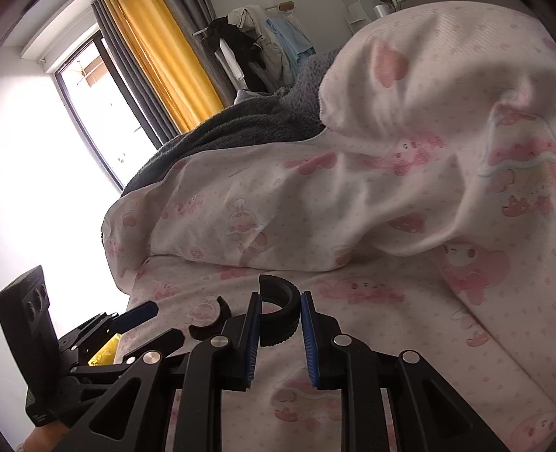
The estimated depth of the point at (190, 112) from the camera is 162.7 centimeters.
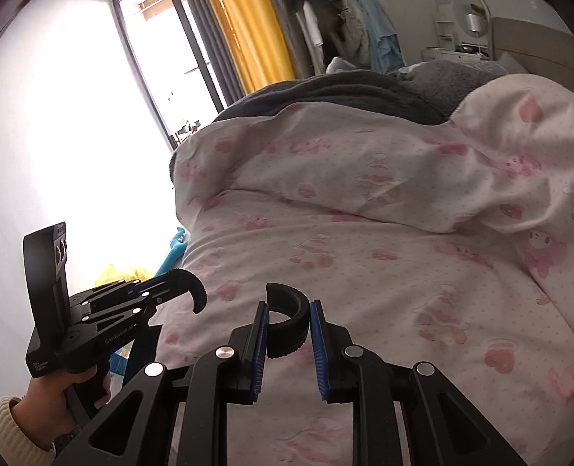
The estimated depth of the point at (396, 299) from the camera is 18.6 centimeters.
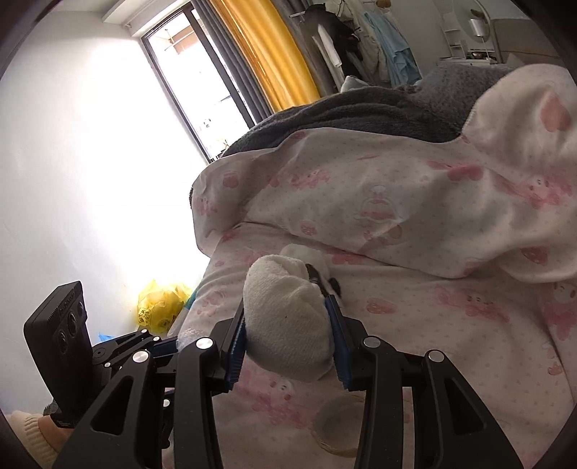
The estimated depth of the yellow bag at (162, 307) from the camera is 94.7 centimeters.
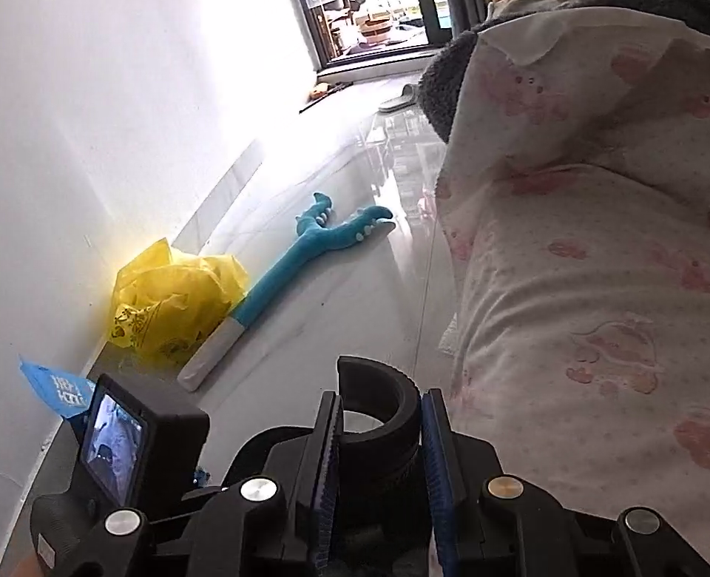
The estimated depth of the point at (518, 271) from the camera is 29.1 centimeters.
